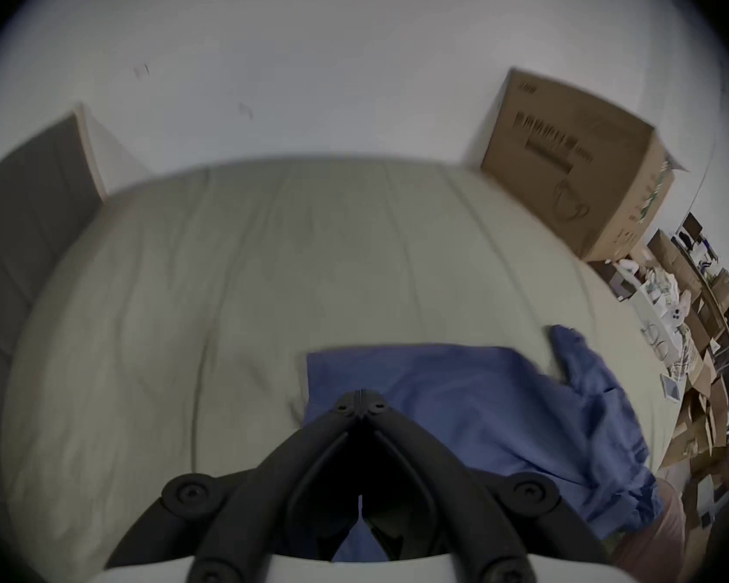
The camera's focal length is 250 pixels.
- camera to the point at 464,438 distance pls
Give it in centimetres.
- 22.6 centimetres or so.
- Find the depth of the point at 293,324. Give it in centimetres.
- I'd say 28.9 centimetres.
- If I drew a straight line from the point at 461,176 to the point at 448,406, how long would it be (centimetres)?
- 75.0 centimetres or so.
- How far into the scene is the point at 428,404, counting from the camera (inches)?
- That's 9.5 inches.
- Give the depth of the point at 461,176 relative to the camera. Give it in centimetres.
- Depth: 73.7 centimetres.
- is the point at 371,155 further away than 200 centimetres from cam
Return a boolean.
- false
